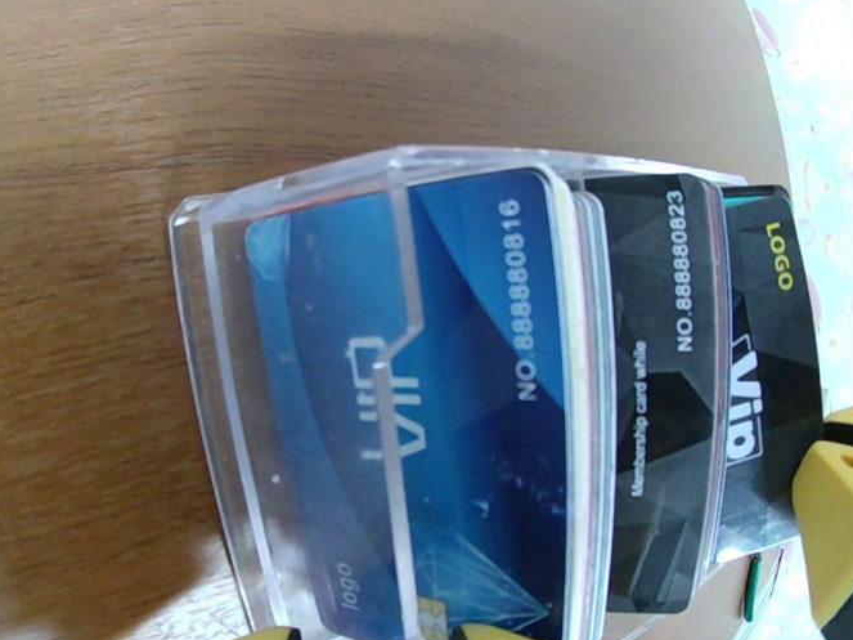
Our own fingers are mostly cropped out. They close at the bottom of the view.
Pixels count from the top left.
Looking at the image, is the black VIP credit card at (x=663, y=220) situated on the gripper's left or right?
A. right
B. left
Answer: A
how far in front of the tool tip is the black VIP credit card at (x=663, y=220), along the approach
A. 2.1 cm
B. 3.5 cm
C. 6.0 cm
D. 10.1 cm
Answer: A
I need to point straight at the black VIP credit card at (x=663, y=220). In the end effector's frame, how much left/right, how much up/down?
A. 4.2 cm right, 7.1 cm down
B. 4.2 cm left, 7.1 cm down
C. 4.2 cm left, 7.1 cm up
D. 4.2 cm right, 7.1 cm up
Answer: D
